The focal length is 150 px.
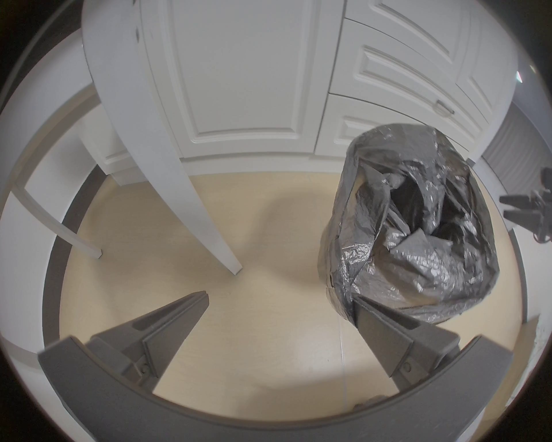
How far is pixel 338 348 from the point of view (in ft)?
0.78

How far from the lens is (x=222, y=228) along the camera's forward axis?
0.38 meters

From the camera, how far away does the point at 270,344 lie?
24.7cm

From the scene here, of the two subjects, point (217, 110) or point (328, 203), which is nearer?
point (217, 110)

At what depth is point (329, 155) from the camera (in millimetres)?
422

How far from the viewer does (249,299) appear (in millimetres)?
293

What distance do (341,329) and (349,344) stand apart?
40mm

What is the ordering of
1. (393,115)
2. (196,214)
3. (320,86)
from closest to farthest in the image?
1. (196,214)
2. (320,86)
3. (393,115)

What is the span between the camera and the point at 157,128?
2.55 inches

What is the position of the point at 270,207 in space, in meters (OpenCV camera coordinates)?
(-0.015, -0.040, 0.415)

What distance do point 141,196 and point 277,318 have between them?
59.6 centimetres

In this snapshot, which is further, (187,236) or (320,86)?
(187,236)

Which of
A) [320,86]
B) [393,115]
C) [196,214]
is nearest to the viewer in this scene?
[196,214]

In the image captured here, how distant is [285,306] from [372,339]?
0.849 ft

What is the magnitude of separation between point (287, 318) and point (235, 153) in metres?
0.45

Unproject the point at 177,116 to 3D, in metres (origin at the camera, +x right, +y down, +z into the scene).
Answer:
(-0.250, -0.266, 0.286)

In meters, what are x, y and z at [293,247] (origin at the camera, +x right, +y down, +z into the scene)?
(0.044, 0.062, 0.357)

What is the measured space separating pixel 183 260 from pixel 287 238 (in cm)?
26.5

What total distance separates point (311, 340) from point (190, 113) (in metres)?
0.59

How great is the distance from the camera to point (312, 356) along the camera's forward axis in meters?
0.23

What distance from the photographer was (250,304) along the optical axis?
28.8 centimetres

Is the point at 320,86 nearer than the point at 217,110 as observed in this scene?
Yes

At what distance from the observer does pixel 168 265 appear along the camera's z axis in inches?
12.49
